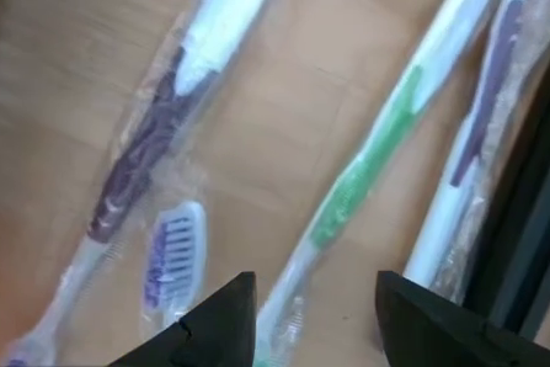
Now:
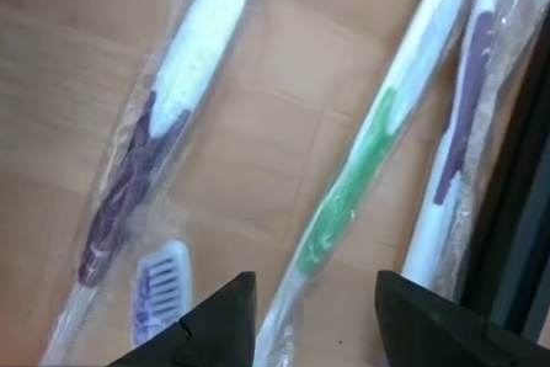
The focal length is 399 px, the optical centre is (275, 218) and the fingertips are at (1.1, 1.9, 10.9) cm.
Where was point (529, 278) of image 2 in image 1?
[536, 269]
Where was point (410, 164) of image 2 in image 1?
[429, 145]
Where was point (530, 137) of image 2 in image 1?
[549, 128]
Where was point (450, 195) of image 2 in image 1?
[467, 179]
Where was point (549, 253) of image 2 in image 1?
out of view
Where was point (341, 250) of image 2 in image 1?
[353, 227]
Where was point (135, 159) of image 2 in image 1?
[159, 114]
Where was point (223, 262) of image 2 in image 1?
[237, 229]
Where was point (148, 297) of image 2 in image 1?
[163, 253]
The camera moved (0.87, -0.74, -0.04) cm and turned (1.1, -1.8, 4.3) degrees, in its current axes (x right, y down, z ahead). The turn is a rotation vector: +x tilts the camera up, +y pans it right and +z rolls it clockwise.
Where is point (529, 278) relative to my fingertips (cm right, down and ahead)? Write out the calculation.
Match in image 1: (536, 269)
Lens distortion: small
Without the rotation = (536, 269) rotated by (-1.1, 1.8, -4.3) degrees = (558, 257)
Disparity in x = 558 - 529 = 29 px
Pixels from centre = 558 - 275 = 283 px
Depth = (focal length * move right - pixels from centre * move ahead) / disparity = (399 * 0.87 - 283 * (-0.04)) / 29 = (347.13 - (-11.32)) / 29 = 358.45 / 29 = 12.4 cm
Right of the camera = (x - centre x) * depth / focal length = (529 - 275) * 12.4 / 399 = 7.9 cm
Down from the camera = (y - centre y) * depth / focal length = (278 - 218) * 12.4 / 399 = 1.9 cm
Offset = (right, down, depth) - fingertips = (7.9, 1.9, 12.4) - (1.1, 1.9, 10.9) = (6.8, 0.0, 1.5) cm
Between the fingers? no
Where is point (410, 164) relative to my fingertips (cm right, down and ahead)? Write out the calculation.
Match in image 1: (429, 145)
Lens distortion: small
Without the rotation = (429, 145) rotated by (-1.1, 1.8, -4.3) degrees = (437, 140)
Disparity in x = 437 - 410 = 27 px
Pixels from centre = 437 - 275 = 162 px
Depth = (focal length * move right - pixels from centre * move ahead) / disparity = (399 * 0.87 - 162 * (-0.04)) / 27 = (347.13 - (-6.48)) / 27 = 353.61 / 27 = 13.1 cm
Right of the camera = (x - centre x) * depth / focal length = (410 - 275) * 13.1 / 399 = 4.4 cm
Down from the camera = (y - centre y) * depth / focal length = (164 - 218) * 13.1 / 399 = -1.8 cm
Offset = (right, down, depth) - fingertips = (4.4, -1.8, 13.1) - (1.1, 1.9, 10.9) = (3.3, -3.7, 2.2) cm
Between the fingers? no
